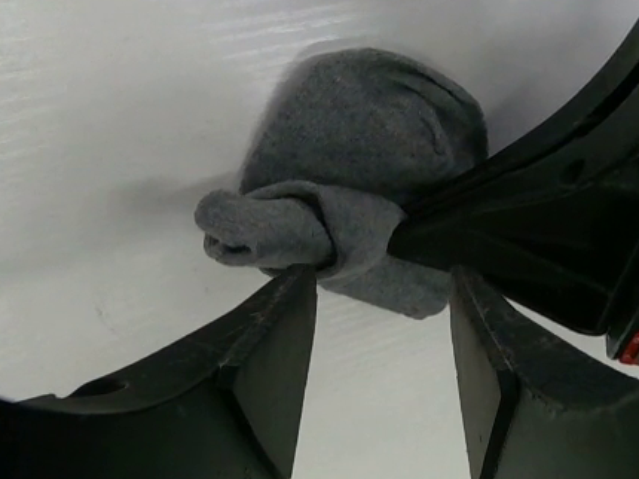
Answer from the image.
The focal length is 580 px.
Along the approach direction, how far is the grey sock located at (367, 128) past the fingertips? 6.1 centimeters.
